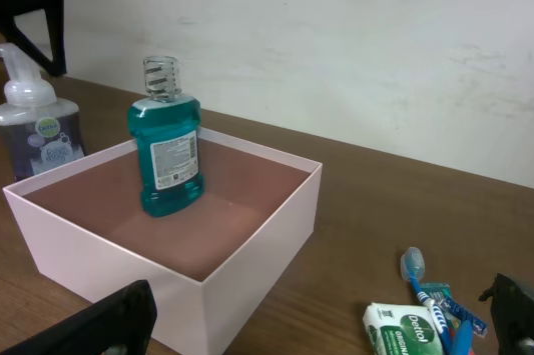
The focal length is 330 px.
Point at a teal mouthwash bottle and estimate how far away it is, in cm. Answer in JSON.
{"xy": [165, 114], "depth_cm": 32.4}
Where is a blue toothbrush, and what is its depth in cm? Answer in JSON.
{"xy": [412, 263], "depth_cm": 33.0}
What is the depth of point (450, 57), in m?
0.512
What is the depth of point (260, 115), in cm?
67.7
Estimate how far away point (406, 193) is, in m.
0.494
